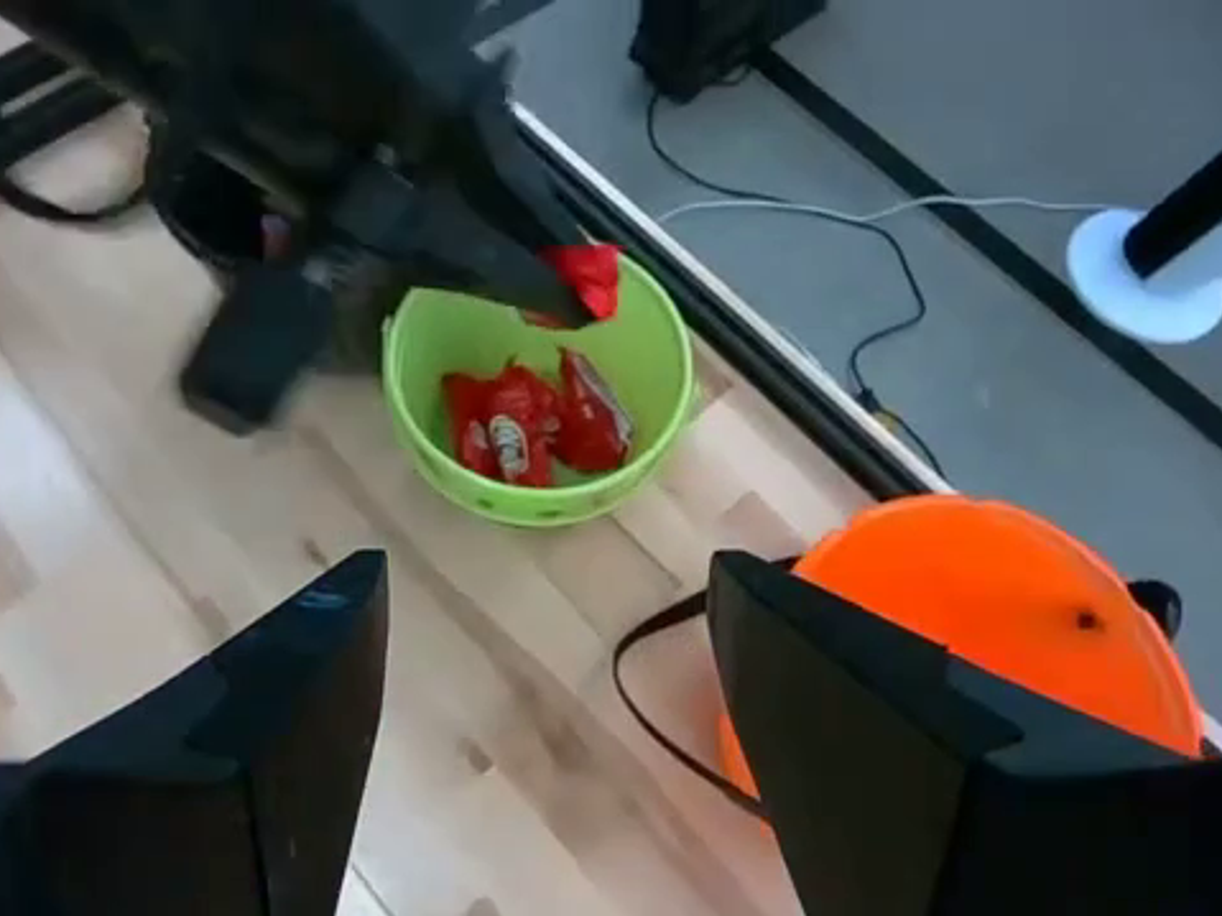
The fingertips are 14.2 inches off the work surface.
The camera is 18.4 inches above the work surface.
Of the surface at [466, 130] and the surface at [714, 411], the surface at [466, 130] is higher.
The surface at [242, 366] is 11.2 inches above the work surface.
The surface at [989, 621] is 2.6 inches above the work surface.
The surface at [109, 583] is 0.0 inches above the work surface.
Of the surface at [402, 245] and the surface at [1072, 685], the surface at [402, 245] is higher.
